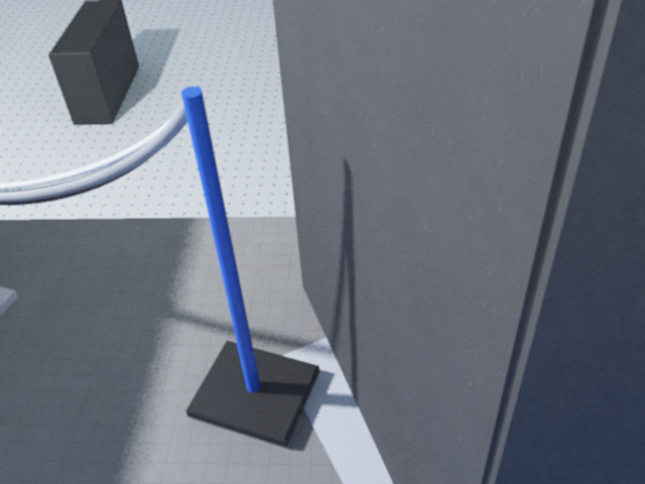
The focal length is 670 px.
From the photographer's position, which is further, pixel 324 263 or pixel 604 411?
pixel 324 263

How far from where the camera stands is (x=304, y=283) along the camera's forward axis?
0.813 metres

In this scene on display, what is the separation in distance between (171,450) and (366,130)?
416 mm

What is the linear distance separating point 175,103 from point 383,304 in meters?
2.335

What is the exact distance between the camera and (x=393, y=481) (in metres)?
0.638

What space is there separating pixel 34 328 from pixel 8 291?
0.064 metres

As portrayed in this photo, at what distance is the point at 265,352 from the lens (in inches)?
29.31

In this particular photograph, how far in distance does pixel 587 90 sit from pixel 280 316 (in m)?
0.614

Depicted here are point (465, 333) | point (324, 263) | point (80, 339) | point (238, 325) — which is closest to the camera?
point (465, 333)

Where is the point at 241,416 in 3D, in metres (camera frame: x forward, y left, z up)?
(0.687, 0.083, -0.178)

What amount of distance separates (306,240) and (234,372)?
162 mm

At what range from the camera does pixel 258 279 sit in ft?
2.778

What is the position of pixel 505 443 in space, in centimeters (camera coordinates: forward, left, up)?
(36.4, -9.9, -10.8)

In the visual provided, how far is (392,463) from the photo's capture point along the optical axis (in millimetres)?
621

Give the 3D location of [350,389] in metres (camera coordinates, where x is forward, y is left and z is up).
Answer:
(0.720, -0.030, -0.157)

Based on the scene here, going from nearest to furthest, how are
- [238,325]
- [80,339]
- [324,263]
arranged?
[238,325] < [324,263] < [80,339]

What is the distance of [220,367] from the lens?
0.733 meters

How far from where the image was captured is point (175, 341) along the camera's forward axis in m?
0.783

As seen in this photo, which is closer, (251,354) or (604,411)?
(604,411)

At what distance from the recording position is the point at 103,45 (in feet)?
8.185

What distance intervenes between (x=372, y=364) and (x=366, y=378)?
0.143ft

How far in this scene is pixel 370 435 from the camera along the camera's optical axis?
2.236 ft

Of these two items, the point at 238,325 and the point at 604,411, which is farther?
the point at 238,325
